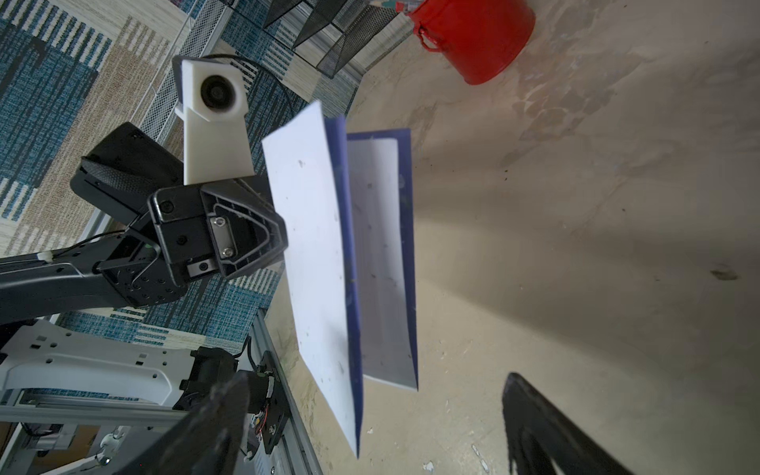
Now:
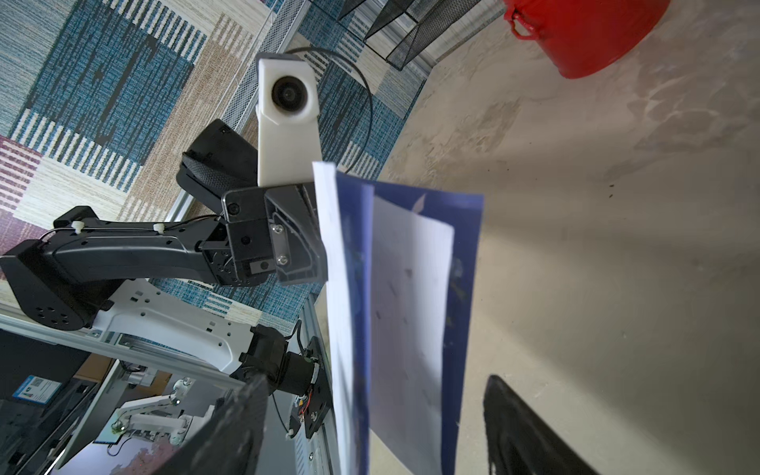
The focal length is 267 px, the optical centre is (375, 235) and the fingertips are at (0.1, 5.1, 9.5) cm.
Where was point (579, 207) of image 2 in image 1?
[485, 190]
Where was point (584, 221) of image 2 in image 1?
[489, 201]
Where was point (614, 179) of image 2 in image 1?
[507, 165]
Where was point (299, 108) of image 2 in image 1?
[228, 106]
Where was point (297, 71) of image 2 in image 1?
[225, 71]
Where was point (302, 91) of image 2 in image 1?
[230, 90]
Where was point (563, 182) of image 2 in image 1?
[473, 170]
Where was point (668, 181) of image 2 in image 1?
[541, 163]
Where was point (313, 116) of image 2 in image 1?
[242, 114]
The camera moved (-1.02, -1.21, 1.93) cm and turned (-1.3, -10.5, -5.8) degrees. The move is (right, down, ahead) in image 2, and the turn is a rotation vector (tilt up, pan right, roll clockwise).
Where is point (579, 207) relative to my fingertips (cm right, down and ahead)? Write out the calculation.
In image 1: (485, 190)
Lens distortion: small
Corrected for the turn = (485, 190) rotated by (1.3, 10.5, 5.8) degrees = (553, 194)
Shift in x = 553 - 579 = -26 px
Pixels from centre = 553 - 375 = 178 px
Depth = (focal length · move right - pixels from centre · move ahead) / shift = (267 · (-1.02) - 178 · 1.93) / (-26) = (-272.34 - 343.54) / (-26) = -615.88 / (-26) = 23.7 cm
Right of the camera ≈ 18.2 cm
Down from the camera ≈ -2.3 cm
From the fingertips = (right, down, depth) - fingertips = (18.2, -2.3, 23.7) - (0.1, 5.1, 9.5) = (18.1, -7.4, 14.2) cm
Between the fingers? no
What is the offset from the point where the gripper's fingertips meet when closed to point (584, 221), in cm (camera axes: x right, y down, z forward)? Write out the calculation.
In image 1: (489, 201)
Lens distortion: small
Corrected for the turn = (489, 201) rotated by (1.3, 10.5, 5.8) degrees = (557, 207)
Shift in x = 557 - 584 = -27 px
Pixels from centre = 557 - 375 = 182 px
Depth = (focal length · move right - pixels from centre · move ahead) / shift = (267 · (-1.02) - 182 · 1.93) / (-27) = (-272.34 - 351.26) / (-27) = -623.6 / (-27) = 23.1 cm
Right of the camera = (x - centre x) · depth / focal length = (584 - 375) · 23.1 / 267 = 18.1 cm
Down from the camera = (y - centre y) · depth / focal length = (221 - 235) · 23.1 / 267 = -1.2 cm
From the fingertips = (right, down, depth) - fingertips = (18.1, -1.2, 23.1) - (0.1, 5.1, 9.5) = (18.0, -6.3, 13.6) cm
Between the fingers? no
